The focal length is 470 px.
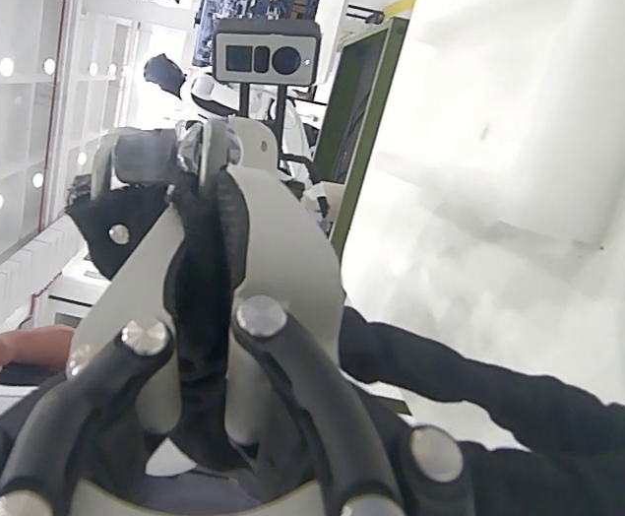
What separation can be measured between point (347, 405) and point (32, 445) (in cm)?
4.7

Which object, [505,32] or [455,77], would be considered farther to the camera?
[455,77]

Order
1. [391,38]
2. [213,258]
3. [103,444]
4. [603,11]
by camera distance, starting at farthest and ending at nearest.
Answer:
[391,38] → [603,11] → [213,258] → [103,444]

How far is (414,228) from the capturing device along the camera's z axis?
0.499m

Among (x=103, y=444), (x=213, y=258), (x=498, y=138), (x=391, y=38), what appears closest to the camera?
(x=103, y=444)

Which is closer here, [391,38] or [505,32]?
[505,32]

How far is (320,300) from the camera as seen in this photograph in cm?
10.6

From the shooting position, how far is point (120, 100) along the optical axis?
5308 mm

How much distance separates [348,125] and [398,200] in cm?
48.4

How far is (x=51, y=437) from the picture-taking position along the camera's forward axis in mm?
64

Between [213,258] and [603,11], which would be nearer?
[213,258]

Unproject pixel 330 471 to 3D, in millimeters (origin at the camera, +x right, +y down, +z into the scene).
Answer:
(2, 29, 69)

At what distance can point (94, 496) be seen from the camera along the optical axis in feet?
0.202

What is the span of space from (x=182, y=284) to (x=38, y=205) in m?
6.124

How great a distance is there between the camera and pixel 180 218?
117 mm

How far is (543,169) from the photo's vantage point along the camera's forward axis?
26.9cm

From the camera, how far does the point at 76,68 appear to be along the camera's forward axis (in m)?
4.992

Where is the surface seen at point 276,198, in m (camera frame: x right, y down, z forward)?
(-0.009, -0.014, 0.117)

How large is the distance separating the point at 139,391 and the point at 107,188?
69mm

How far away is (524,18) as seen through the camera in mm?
339

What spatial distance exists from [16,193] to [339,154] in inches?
201.05

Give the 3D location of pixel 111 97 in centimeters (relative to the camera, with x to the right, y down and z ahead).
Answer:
(-239.7, -193.9, 528.9)

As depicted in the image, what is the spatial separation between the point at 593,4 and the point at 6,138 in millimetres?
5389
